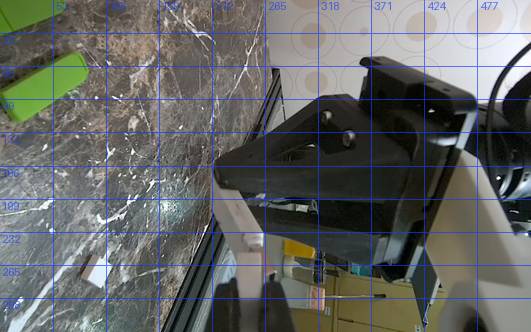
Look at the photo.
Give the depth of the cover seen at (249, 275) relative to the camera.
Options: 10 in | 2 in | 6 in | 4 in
4 in

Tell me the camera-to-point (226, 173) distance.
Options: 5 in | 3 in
5 in

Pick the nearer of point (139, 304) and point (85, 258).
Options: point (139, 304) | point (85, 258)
point (85, 258)

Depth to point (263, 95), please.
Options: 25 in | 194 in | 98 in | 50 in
25 in

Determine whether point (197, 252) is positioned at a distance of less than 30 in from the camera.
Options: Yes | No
Yes

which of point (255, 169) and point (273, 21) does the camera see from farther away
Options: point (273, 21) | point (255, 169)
point (273, 21)

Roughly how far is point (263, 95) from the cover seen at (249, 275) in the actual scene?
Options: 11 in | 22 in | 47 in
22 in

